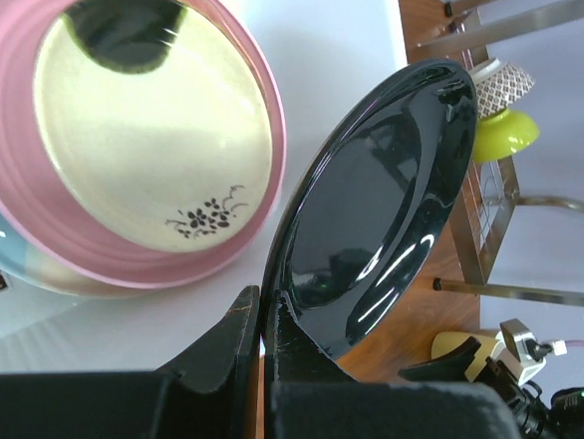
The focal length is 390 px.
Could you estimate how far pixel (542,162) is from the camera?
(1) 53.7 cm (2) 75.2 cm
(2) 75.2 cm
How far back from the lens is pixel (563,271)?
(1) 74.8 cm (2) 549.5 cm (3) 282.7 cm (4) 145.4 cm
(1) 74.8 cm
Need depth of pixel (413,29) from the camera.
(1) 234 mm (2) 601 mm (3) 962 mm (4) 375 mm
(2) 601 mm
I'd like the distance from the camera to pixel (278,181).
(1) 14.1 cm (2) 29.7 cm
(2) 29.7 cm
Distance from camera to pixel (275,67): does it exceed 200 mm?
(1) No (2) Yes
(2) Yes
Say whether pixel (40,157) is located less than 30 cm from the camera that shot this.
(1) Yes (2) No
(1) Yes
